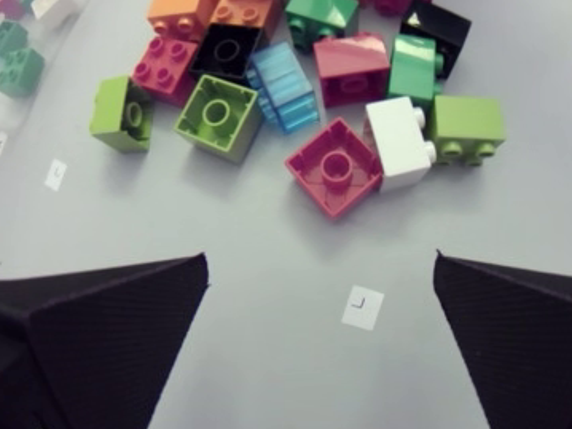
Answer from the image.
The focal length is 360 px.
distance from pixel x=40, y=145 to the pink brick at x=335, y=168 (m):
0.201
estimated depth of the small white tag at x=365, y=306 (m):
0.159
measured depth of the pink brick at x=335, y=168 (m):
0.156
pixel x=40, y=145 depth (m):
0.206
pixel x=424, y=287 z-depth (m):
0.156
